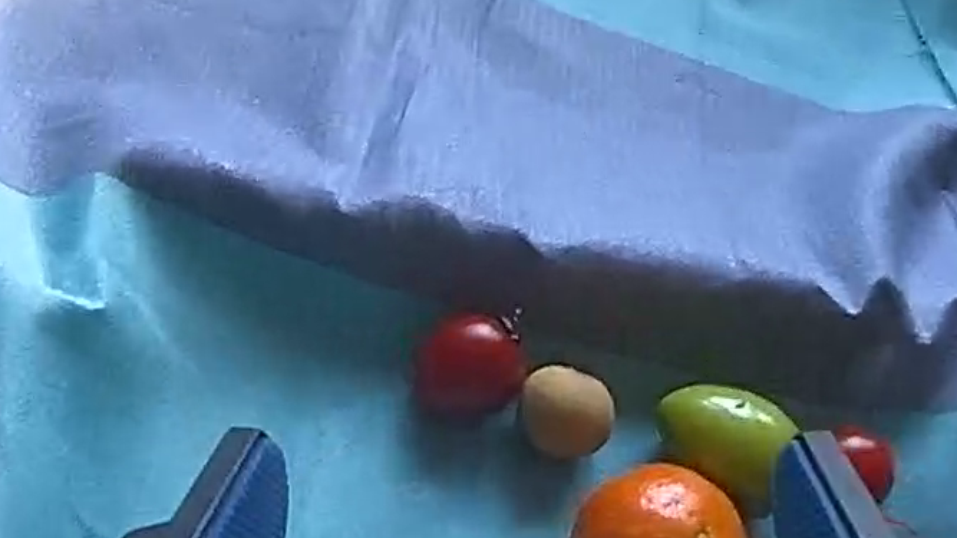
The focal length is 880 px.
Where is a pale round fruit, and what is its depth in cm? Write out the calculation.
Location: (566, 406)
Endpoints: (520, 412), (614, 412)
Size in pixels = 614 - 520 = 94 px
Actual size ≈ 2.6 cm
Depth = focal length · actual size / size in pixels = 880 · 2.6 / 94 = 24.3 cm
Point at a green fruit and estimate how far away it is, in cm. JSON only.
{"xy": [725, 432], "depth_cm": 23.0}
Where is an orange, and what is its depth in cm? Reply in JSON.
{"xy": [662, 535], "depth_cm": 19.5}
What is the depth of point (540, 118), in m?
0.303
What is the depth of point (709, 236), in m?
0.271
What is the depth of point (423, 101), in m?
0.278
